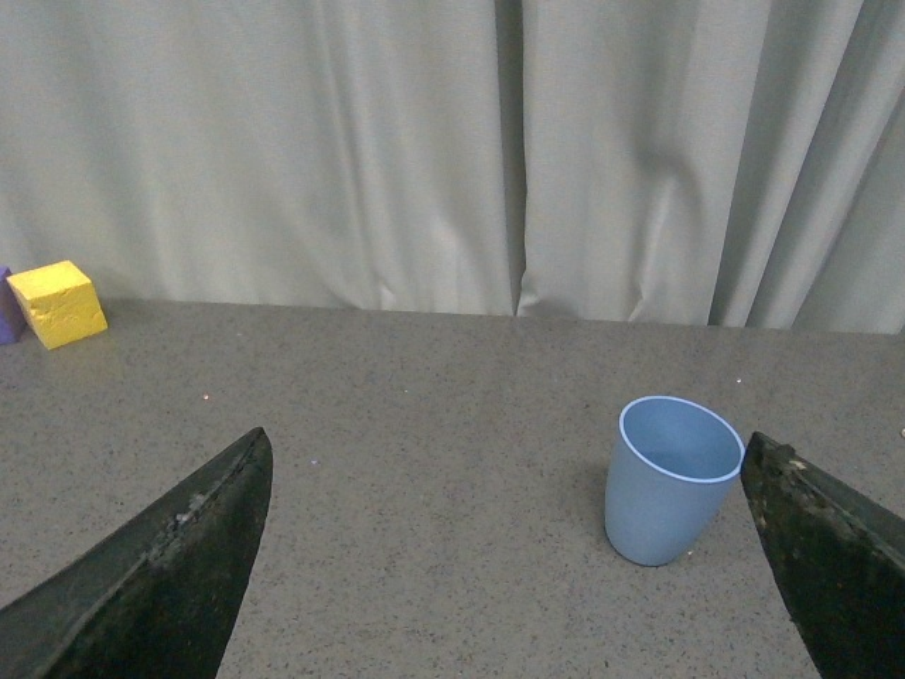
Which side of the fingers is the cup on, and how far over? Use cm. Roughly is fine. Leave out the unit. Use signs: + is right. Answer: 12
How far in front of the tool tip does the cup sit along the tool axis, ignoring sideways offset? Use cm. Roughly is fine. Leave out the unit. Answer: 17
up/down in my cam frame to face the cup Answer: down
